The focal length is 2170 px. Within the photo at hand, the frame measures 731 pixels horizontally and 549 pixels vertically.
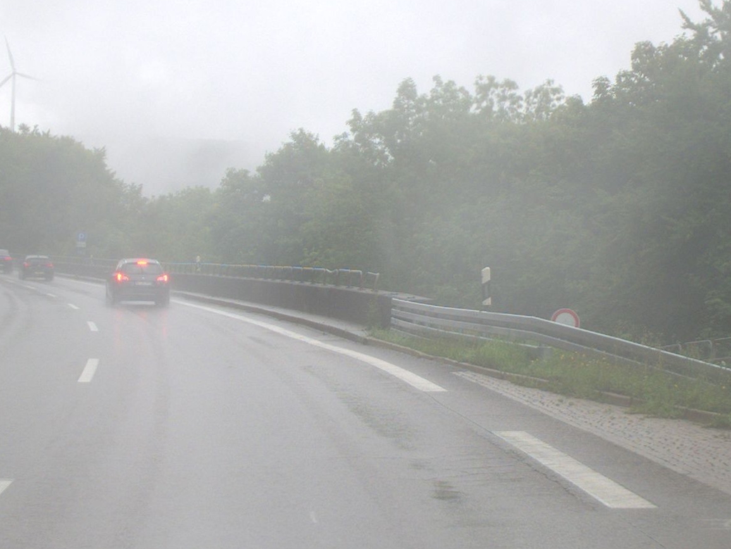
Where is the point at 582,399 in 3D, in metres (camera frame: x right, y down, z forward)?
(2.33, 1.33, 23.23)

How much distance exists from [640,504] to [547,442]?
460 cm

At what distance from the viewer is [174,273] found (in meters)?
65.7

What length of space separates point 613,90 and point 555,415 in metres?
49.6

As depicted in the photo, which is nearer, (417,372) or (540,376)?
(540,376)

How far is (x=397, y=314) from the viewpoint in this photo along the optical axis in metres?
42.6

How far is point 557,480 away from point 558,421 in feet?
16.7

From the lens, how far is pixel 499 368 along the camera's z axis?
94.1ft

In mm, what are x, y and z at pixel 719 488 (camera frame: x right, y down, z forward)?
(2647, 1588, 16210)

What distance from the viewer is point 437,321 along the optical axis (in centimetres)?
3911

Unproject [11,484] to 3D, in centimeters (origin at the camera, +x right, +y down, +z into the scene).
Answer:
(-238, 140, 1453)

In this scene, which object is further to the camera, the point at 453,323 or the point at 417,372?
the point at 453,323

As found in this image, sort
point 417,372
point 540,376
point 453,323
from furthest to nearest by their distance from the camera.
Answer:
point 453,323, point 417,372, point 540,376

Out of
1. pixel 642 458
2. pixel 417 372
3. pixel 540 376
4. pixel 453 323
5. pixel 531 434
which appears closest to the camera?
pixel 642 458

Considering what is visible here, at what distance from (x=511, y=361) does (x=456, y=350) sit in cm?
405

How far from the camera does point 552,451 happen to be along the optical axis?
17.3 metres

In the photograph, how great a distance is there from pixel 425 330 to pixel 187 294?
1187 inches

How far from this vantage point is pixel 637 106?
69.9 metres

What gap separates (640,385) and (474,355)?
8027 millimetres

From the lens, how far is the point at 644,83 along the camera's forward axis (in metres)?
70.0

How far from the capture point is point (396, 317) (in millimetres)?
42568

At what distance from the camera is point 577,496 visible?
1403 centimetres
